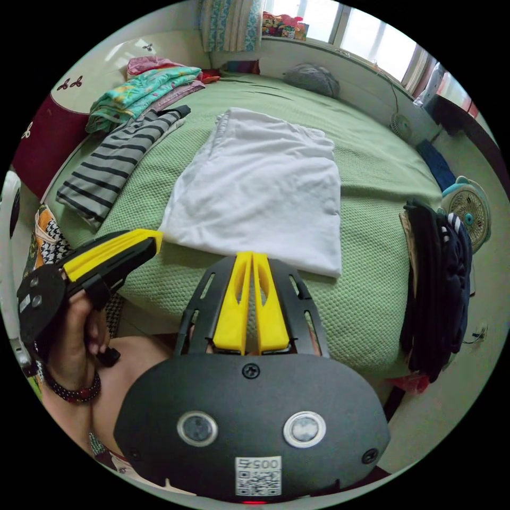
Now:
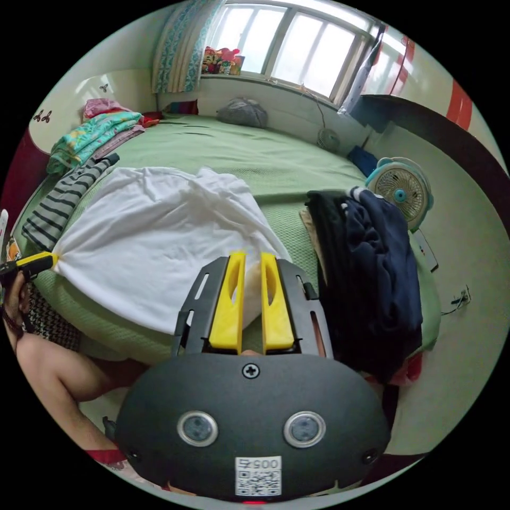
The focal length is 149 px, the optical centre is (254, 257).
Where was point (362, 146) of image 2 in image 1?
[431, 141]
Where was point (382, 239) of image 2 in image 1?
[465, 277]
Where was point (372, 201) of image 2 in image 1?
[465, 238]
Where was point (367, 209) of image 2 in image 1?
[462, 244]
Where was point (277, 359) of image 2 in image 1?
on the gripper
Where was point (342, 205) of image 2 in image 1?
[442, 229]
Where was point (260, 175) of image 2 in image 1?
[360, 159]
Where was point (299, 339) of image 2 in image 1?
on the gripper
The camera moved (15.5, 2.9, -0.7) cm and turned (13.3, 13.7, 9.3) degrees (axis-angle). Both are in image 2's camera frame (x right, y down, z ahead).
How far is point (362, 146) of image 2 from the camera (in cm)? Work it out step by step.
Same point in image 1: (431, 141)
Lens distortion: too large to triangulate
Estimated depth ≈ 109.9 cm
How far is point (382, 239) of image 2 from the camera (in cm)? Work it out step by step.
Same point in image 1: (465, 277)
Lens distortion: too large to triangulate
Estimated depth ≈ 16.2 cm
